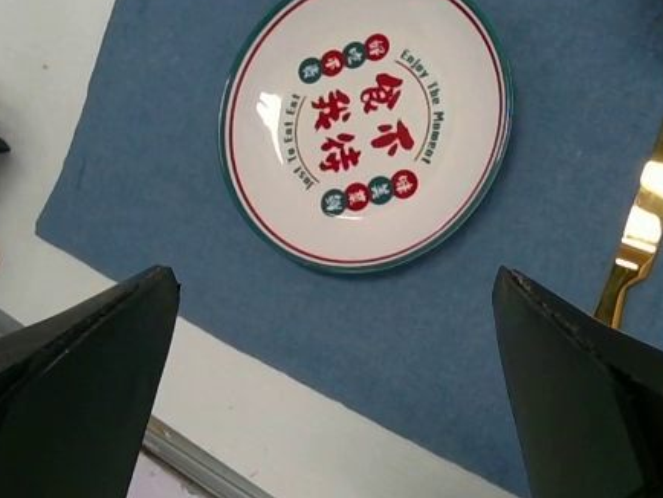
### At what distance from the camera does the surface at [416, 278] appear in inches? Answer in JSON.
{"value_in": 14.6}

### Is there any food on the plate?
No, the plate is empty.

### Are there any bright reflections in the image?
Yes, small glare spots

### depth from camera for the mat at [176, 145]
Report lengths in inches. Answer in JSON.
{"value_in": 18.0}

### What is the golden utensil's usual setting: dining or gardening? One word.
Dining

